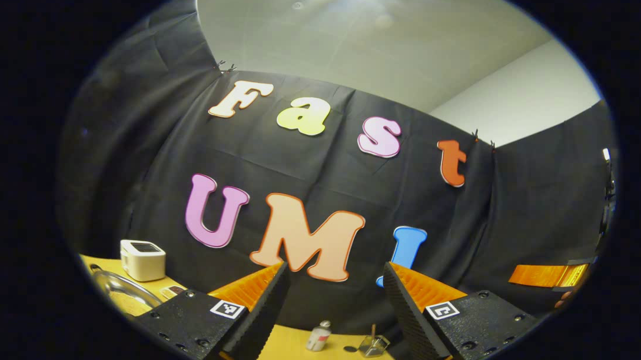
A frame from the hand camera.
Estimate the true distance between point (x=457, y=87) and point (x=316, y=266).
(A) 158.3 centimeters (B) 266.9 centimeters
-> (A)
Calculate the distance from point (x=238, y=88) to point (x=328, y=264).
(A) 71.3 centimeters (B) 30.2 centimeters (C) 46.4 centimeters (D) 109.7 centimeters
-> (D)
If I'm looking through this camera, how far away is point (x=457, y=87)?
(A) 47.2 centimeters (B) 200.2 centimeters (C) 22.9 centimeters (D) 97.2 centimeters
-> (D)
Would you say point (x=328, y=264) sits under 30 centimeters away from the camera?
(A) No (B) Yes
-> (A)
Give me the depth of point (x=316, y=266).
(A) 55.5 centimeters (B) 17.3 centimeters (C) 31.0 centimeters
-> (A)
